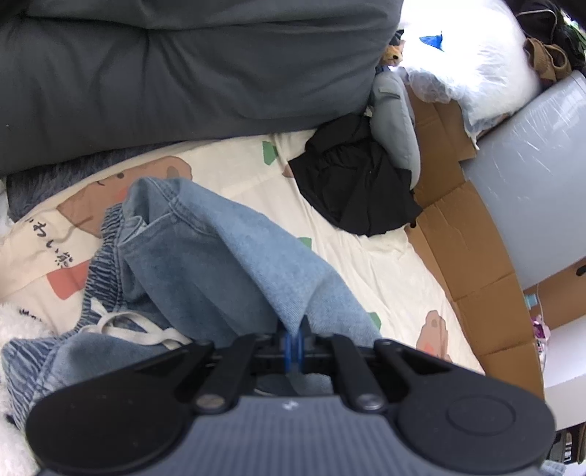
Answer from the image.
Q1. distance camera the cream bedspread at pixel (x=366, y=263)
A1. 52.0 centimeters

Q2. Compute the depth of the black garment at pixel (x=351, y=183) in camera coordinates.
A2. 51.4 centimeters

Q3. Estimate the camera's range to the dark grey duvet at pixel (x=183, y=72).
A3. 27.6 centimeters

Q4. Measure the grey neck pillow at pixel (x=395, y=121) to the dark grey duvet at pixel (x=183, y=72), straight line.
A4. 42.0 centimeters

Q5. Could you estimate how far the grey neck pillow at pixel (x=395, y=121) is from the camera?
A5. 49.0 centimeters

